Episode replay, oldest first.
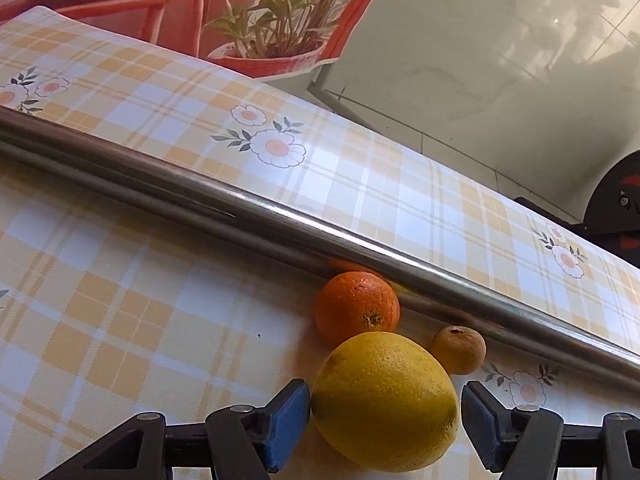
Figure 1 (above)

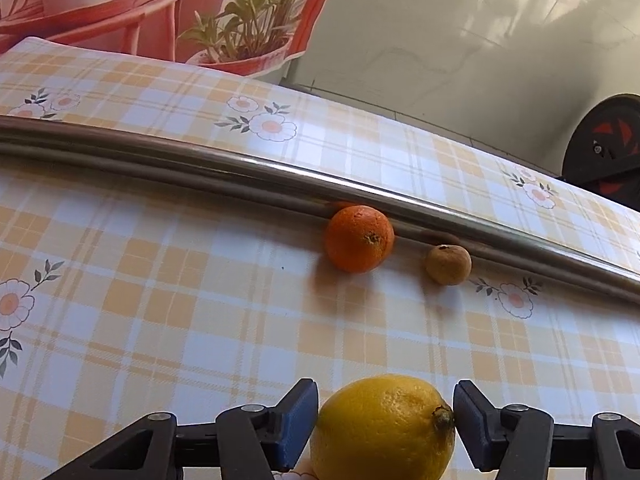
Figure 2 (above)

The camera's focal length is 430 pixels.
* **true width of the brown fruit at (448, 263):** 30 millimeters
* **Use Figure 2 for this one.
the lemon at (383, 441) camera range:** 132 millimeters
